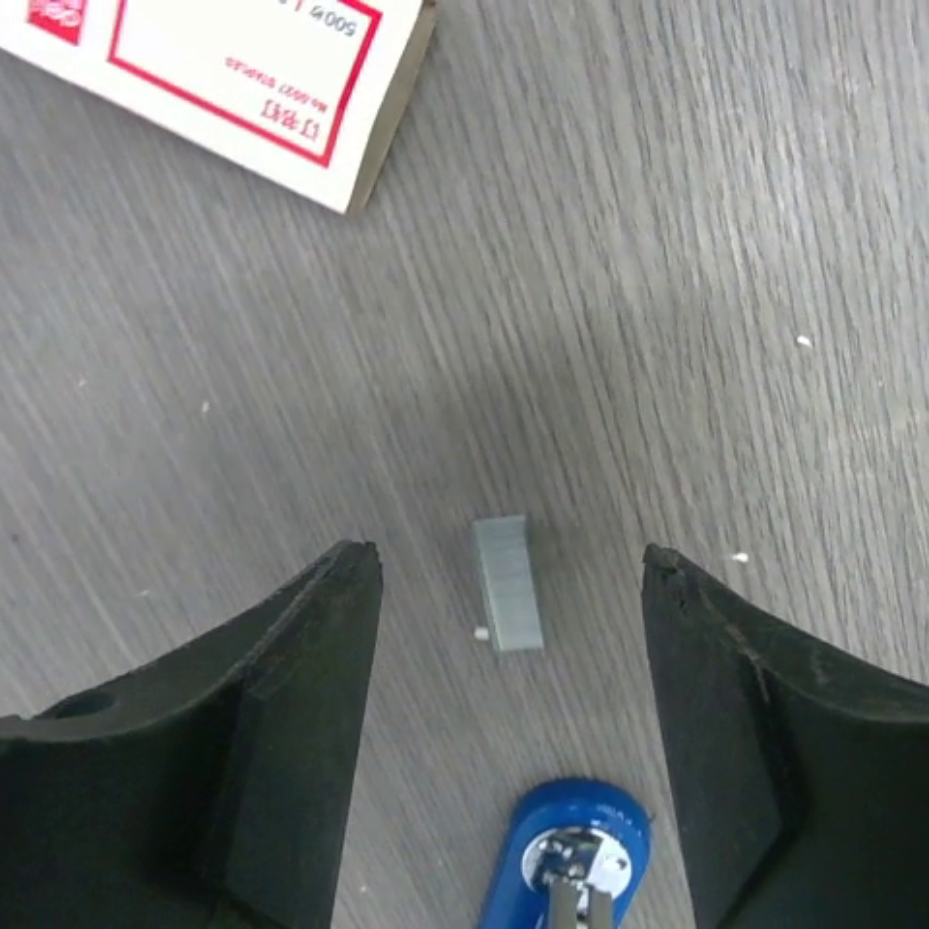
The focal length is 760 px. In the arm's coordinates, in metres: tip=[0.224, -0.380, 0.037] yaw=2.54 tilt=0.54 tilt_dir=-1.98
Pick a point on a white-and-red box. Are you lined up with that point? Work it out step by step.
White-and-red box: at (293, 88)
Going straight down, the gripper lands at: (519, 517)
Offset right in the picture ≈ -0.037 m
Offset up in the picture ≈ 0.085 m
Picture right, in the arm's axes = (cos(yaw), sin(yaw)) = (cos(2.54), sin(2.54)) = (-0.824, 0.566)
Picture up, in the arm's axes = (-sin(yaw), cos(yaw)) = (-0.566, -0.824)
Move = offset right × picture right + offset up × picture up = -0.037 × (-0.824, 0.566) + 0.085 × (-0.566, -0.824) = (-0.018, -0.091) m
New position = tip + move = (0.224, -0.380) + (-0.018, -0.091) = (0.206, -0.471) m
Distance to move = √((-0.018)² + (-0.091)²) = 0.093 m
Lined up (within 0.02 m)? 0.093 ≥ 0.02, so no
